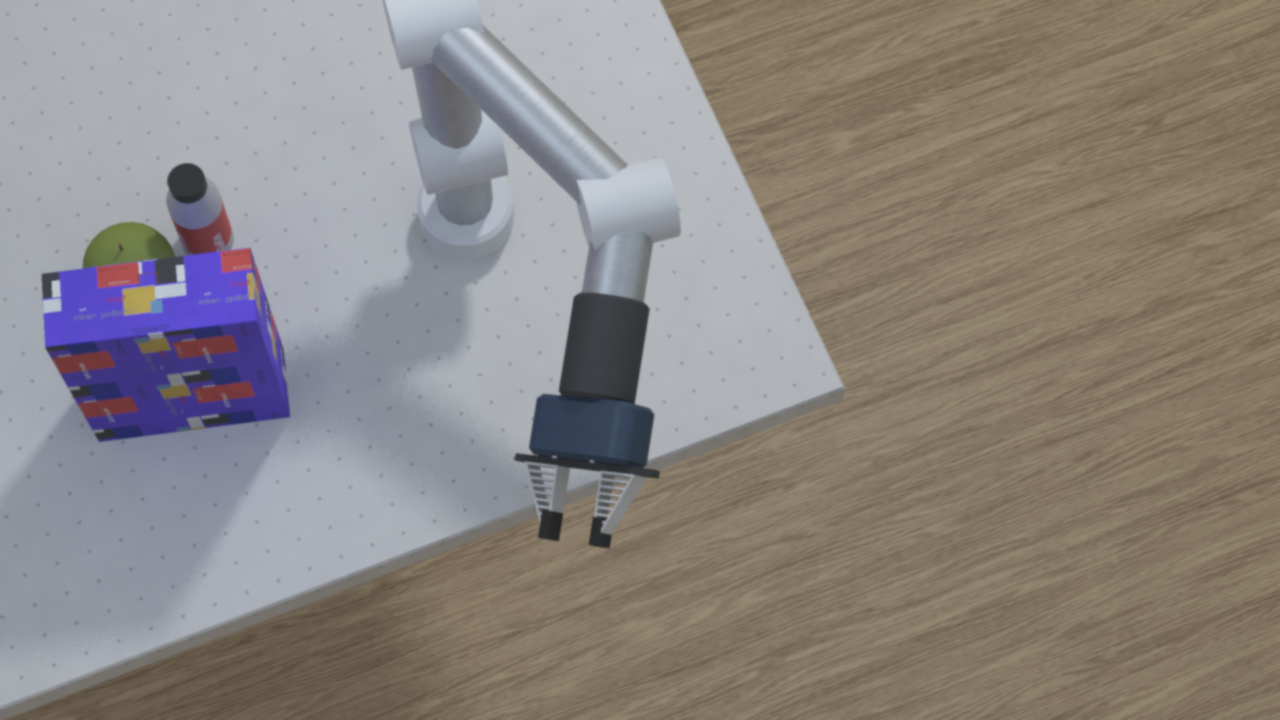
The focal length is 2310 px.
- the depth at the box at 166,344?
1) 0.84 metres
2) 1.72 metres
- 2
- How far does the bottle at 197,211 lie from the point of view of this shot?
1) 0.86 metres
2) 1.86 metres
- 2
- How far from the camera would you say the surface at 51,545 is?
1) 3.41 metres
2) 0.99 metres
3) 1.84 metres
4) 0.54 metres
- 3
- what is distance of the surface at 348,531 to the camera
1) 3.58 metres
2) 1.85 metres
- 2
